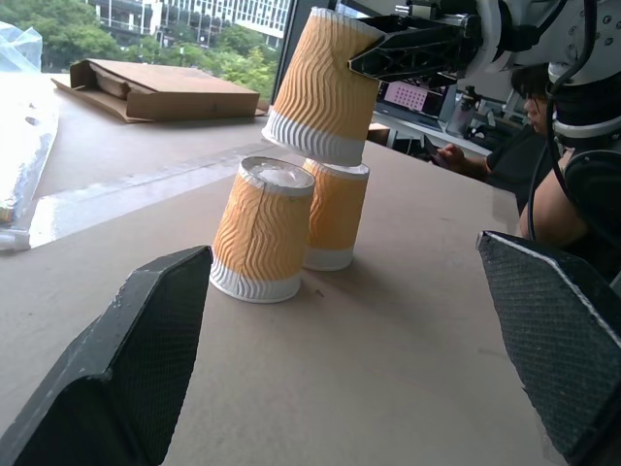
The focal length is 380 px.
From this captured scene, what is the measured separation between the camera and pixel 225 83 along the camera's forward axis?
0.69 meters

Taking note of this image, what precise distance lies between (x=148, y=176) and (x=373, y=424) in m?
0.31

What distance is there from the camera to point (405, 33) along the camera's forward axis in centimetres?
23.4

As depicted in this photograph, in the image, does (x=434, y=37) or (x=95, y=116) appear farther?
(x=95, y=116)

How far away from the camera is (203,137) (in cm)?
52.1

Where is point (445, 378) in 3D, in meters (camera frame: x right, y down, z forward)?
(0.082, 0.089, 0.235)

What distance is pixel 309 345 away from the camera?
0.23 m

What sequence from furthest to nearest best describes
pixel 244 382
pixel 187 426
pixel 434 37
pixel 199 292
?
pixel 434 37 → pixel 244 382 → pixel 187 426 → pixel 199 292

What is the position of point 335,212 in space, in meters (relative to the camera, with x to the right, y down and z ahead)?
(0.018, -0.017, 0.293)

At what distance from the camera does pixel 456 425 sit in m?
0.20

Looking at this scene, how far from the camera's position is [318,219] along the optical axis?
0.962 ft

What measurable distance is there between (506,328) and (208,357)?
0.16 meters

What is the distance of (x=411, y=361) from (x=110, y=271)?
197 mm

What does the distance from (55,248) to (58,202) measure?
6.7cm

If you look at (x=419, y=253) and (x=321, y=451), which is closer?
(x=321, y=451)

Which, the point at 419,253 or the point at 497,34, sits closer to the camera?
the point at 497,34

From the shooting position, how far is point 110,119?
493 millimetres

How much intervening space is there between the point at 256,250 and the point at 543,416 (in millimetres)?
188

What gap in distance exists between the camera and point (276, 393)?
0.19m

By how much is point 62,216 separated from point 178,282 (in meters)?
0.26

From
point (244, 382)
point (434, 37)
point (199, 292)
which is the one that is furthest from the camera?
point (434, 37)

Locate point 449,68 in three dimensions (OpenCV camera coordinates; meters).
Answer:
(0.094, -0.114, 0.263)

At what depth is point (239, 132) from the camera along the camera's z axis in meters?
0.58
